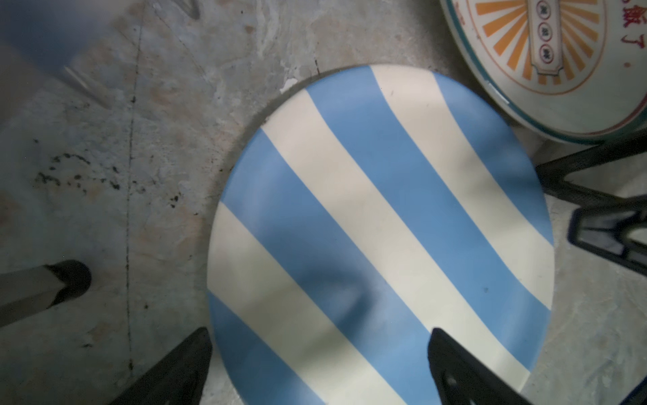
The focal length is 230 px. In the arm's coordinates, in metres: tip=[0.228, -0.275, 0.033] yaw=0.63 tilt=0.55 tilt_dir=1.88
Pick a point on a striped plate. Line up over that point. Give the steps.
Striped plate: pixel (382, 232)
Spot straight below the gripper: (307, 313)
Offset right in the picture ≈ 0.044 m
Offset up in the picture ≈ 0.040 m
Picture right, in the arm's axes = (cos(yaw), sin(yaw)) = (cos(0.63), sin(0.63)) = (0.808, 0.589)
Picture up, in the arm's axes = (-sin(yaw), cos(yaw)) = (-0.589, 0.808)
Move = offset right × picture right + offset up × picture up = 0.044 × (0.808, 0.589) + 0.040 × (-0.589, 0.808) = (0.012, 0.058) m
Target = tip + move = (0.228, -0.275) + (0.012, 0.058) = (0.240, -0.217) m
Distance to move = √(0.012² + 0.058²) = 0.059 m
Already lined up (within 0.02 m)? 0.059 ≥ 0.02, so no
